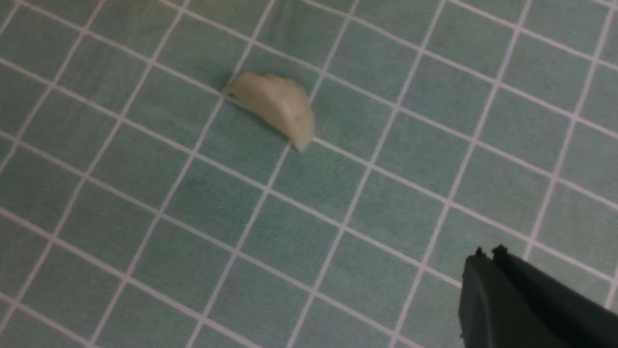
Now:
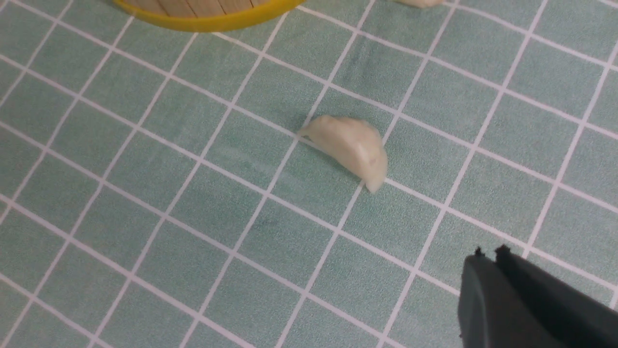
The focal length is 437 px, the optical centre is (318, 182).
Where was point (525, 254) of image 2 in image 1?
[445, 209]
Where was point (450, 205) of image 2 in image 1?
[375, 162]
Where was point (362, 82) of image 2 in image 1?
[290, 40]
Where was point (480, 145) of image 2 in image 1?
[402, 104]
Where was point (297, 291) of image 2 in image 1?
[227, 250]
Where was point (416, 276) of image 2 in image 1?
[344, 232]
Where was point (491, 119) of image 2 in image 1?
[413, 79]
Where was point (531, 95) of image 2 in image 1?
[451, 56]
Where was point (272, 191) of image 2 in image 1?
[199, 150]
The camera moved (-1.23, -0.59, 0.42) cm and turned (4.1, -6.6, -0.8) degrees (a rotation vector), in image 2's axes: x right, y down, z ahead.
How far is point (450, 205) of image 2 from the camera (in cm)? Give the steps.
In image 1: (375, 162)
Lens distortion: small
Without the rotation = (375, 162) rotated by (-4.1, 6.6, 0.8) degrees = (427, 194)
Shift in x = 427 - 450 = -23 px
Pixels from centre = 427 - 318 = 109 px
Depth = (focal length · move right - pixels from centre · move ahead) / shift = (437 · (-1.23) - 109 · 0.42) / (-23) = (-537.51 - 45.78) / (-23) = -583.29 / (-23) = 25.4 cm
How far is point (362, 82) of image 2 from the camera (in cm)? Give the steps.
In image 1: (290, 40)
Lens distortion: small
Without the rotation = (290, 40) rotated by (-4.1, 6.6, 0.8) degrees = (342, 74)
Shift in x = 342 - 362 = -20 px
Pixels from centre = 342 - 318 = 24 px
Depth = (focal length · move right - pixels from centre · move ahead) / shift = (437 · (-1.23) - 24 · 0.42) / (-20) = (-537.51 - 10.08) / (-20) = -547.59 / (-20) = 27.4 cm
